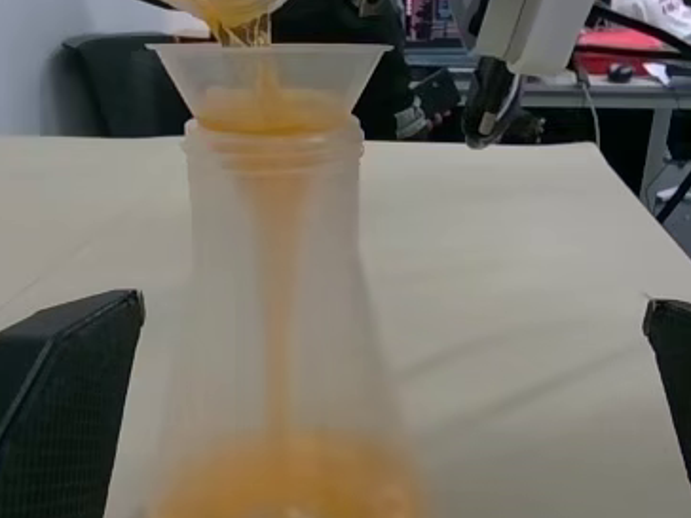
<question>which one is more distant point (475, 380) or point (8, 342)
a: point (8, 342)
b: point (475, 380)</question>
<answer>b: point (475, 380)</answer>
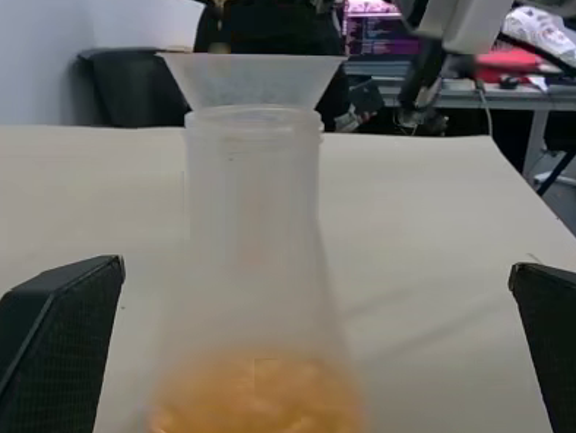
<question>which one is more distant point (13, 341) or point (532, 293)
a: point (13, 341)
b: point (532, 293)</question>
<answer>b: point (532, 293)</answer>
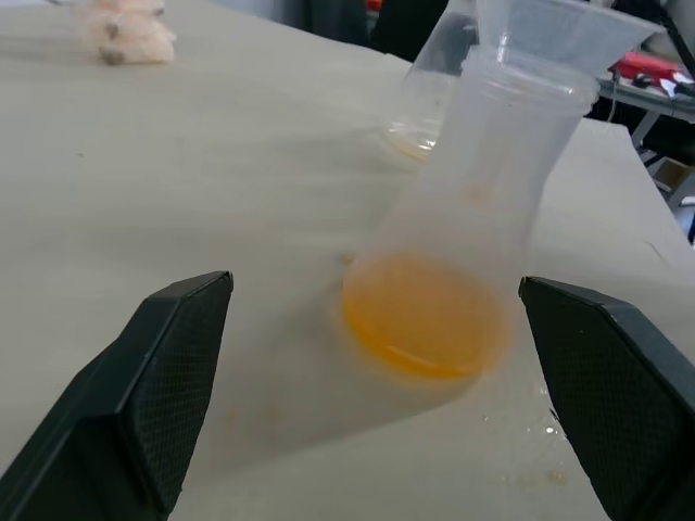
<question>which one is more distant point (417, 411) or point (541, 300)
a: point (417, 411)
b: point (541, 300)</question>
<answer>a: point (417, 411)</answer>
